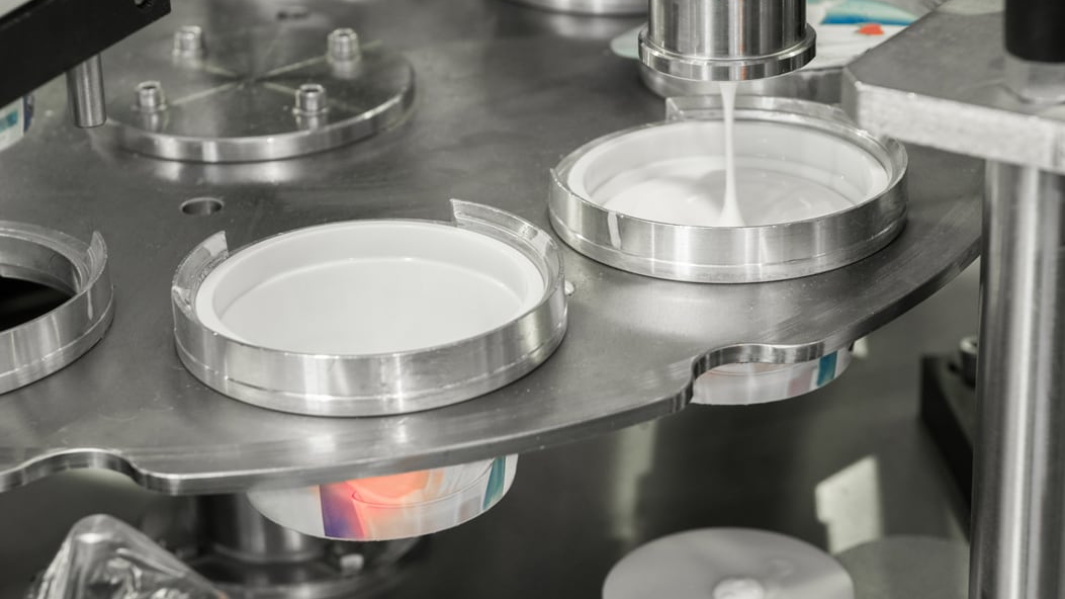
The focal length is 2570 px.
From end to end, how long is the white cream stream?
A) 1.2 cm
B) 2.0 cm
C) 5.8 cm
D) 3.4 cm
C
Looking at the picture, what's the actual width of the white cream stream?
0.4 cm.
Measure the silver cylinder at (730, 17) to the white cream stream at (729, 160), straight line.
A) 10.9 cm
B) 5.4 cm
A
